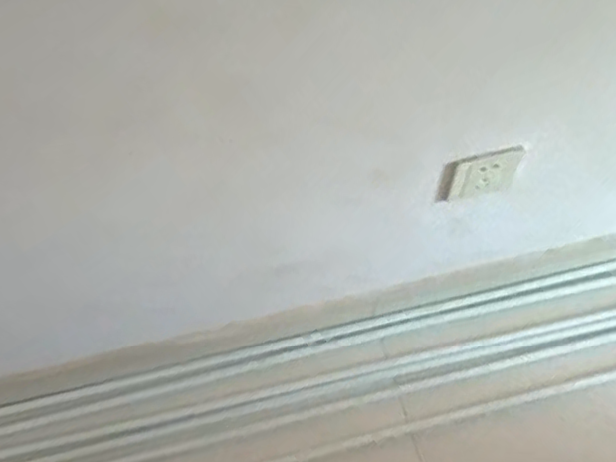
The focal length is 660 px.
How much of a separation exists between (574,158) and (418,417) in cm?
44.6

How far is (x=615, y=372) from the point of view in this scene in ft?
3.464

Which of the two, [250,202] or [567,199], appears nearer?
[250,202]

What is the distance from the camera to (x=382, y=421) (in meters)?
1.005

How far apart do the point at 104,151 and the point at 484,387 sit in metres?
0.703

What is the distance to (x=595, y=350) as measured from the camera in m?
1.075

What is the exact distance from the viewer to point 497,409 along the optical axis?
1031 mm

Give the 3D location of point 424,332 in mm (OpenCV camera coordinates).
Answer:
(191, 165, 1080)

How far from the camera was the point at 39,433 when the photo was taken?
99.6 cm

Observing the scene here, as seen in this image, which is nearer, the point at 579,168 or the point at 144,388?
the point at 579,168

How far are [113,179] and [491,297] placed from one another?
683 mm

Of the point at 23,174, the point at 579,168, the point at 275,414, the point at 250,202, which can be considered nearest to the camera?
the point at 23,174

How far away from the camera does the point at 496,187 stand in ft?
2.776

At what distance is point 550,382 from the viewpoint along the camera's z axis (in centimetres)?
105.2

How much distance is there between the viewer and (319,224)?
83.1 cm

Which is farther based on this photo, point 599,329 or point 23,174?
point 599,329

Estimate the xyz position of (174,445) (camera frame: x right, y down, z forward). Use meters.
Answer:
(-0.199, 0.320, 0.985)

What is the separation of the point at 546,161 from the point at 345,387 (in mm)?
450

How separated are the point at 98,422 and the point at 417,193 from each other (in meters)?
0.594

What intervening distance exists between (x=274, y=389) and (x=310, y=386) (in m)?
0.057

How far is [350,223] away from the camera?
84.6 cm

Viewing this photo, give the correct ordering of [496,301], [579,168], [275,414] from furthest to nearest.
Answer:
[496,301], [275,414], [579,168]

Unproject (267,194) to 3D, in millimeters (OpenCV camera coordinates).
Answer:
(-47, -42, 767)
